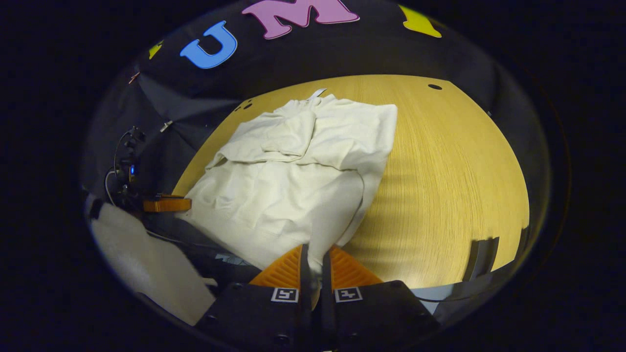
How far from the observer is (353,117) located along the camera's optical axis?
329mm

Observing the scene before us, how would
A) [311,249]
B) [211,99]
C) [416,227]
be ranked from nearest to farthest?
1. [311,249]
2. [416,227]
3. [211,99]

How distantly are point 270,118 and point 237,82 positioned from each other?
419 mm

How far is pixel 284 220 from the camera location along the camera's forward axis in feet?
0.73

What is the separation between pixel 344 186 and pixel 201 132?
0.98 m

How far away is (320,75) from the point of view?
0.57 m

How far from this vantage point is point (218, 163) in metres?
0.38

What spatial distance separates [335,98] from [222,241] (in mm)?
503

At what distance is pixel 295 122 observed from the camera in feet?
1.10

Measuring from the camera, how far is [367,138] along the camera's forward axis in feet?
0.91

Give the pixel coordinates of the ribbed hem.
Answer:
(313,244)

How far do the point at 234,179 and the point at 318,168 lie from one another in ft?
0.63

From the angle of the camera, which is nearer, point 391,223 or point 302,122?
point 391,223

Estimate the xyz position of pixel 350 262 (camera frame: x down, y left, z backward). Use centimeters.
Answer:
(7.4, -2.9, -10.6)

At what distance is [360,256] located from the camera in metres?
0.18

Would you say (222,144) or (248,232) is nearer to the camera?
(248,232)

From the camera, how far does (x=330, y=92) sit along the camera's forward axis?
0.48 metres

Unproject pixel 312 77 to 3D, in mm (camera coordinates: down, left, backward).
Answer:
(-538, 6, -580)
